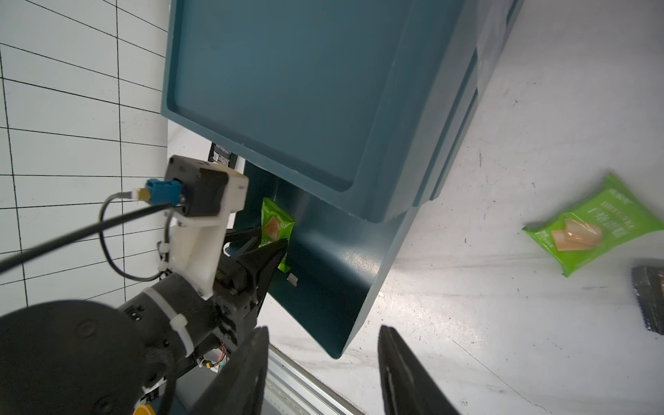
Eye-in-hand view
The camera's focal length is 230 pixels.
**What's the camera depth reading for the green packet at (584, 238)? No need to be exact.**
It's roughly 204 mm from the lens.

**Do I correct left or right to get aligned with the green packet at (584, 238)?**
It's right for the green packet at (584, 238).

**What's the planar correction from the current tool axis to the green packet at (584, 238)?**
Shift 228 mm to the right and 26 mm down.

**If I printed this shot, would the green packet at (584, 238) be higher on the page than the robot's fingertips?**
Yes.

